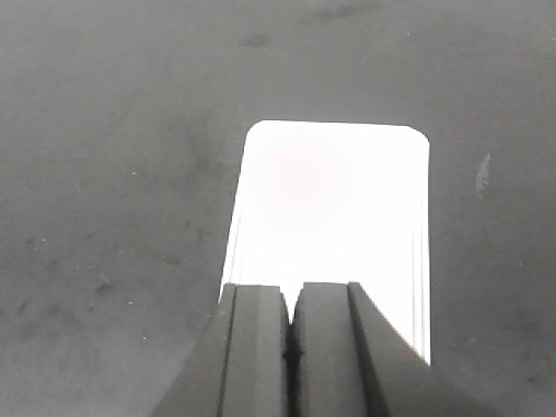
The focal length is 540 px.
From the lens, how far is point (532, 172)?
16.26 inches

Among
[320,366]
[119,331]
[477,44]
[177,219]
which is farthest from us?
[477,44]

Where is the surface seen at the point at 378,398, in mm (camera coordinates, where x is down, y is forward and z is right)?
(27, 80, 14)

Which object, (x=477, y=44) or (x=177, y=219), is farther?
(x=477, y=44)

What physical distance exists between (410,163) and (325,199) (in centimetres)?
7.4

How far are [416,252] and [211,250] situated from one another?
15.2 cm

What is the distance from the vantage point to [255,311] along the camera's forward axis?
0.10 metres

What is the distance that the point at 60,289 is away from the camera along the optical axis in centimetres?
41.4

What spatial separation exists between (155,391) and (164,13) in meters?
0.35

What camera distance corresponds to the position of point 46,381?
1.275ft

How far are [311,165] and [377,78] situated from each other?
0.10 meters

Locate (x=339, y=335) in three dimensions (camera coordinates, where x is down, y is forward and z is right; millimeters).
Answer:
(23, 99, 11)

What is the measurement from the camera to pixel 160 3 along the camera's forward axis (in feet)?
1.75

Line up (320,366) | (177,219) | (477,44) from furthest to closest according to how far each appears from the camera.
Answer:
(477,44)
(177,219)
(320,366)

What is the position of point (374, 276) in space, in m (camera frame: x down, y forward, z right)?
(0.049, 0.392, 0.070)

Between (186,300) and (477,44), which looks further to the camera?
(477,44)

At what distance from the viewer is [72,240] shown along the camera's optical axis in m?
0.43

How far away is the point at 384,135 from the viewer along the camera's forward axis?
0.44m

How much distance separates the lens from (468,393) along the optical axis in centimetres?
35.5

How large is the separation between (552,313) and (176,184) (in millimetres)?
291

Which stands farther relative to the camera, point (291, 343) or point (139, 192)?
point (139, 192)

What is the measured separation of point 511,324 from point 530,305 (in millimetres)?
19

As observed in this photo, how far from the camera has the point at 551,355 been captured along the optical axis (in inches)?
14.13
